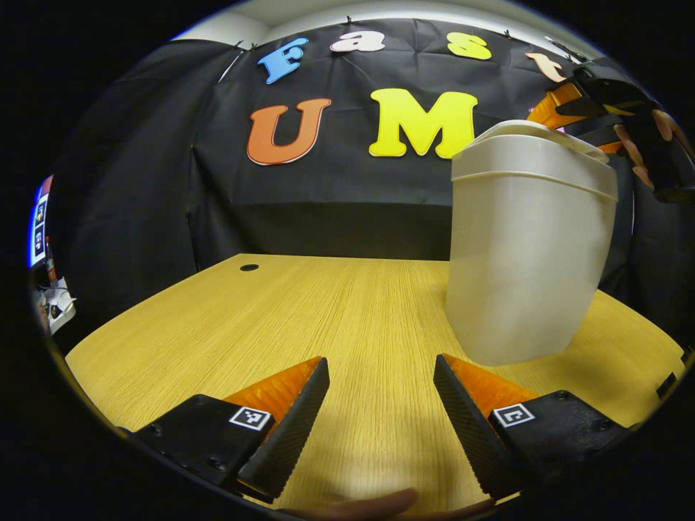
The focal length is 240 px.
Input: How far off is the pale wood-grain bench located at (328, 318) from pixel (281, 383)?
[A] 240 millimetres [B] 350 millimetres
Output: [A] 240 millimetres
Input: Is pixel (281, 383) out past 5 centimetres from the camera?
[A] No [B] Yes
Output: [B] Yes
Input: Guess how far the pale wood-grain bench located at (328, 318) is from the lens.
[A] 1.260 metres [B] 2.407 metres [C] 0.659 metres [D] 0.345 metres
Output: [D] 0.345 metres
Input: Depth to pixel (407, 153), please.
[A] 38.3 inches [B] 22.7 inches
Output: [B] 22.7 inches
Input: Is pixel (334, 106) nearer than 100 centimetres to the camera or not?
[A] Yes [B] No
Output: [A] Yes
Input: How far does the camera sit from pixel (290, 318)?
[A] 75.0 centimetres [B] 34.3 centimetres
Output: [B] 34.3 centimetres
